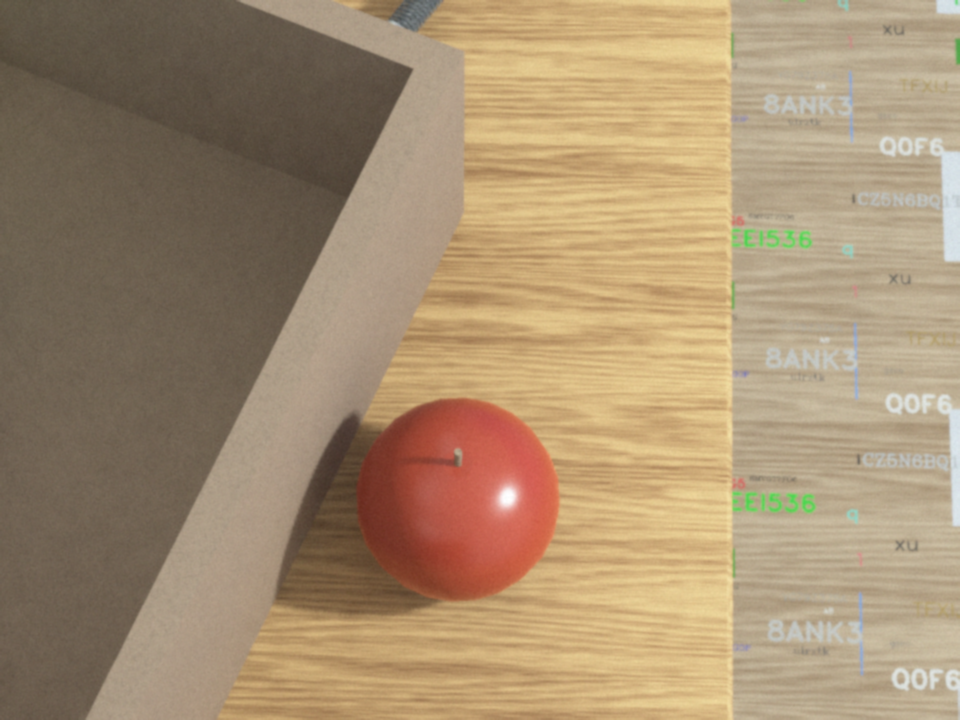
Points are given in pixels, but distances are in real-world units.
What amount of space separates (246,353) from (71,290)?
68 millimetres

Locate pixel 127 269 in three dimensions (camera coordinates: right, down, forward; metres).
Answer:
(-0.127, -0.033, 1.231)

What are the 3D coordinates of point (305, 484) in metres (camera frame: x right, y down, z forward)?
(-0.059, 0.042, 1.157)

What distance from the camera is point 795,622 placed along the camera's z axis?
6.876 feet

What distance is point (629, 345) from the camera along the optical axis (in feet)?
4.014

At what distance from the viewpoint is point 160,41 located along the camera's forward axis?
1.195 metres

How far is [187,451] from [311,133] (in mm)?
121

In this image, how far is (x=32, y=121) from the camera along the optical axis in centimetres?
125.6

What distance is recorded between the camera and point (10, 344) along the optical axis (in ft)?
3.999

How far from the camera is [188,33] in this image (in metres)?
1.180

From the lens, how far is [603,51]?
1273mm

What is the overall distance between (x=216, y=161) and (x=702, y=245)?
0.592 feet

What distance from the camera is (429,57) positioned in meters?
1.134

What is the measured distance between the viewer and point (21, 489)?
3.924ft

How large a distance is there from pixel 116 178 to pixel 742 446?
953 millimetres

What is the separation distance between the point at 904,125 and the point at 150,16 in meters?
1.128

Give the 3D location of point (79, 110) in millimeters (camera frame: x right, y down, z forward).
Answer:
(-148, -92, 1258)

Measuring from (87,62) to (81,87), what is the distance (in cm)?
2.3
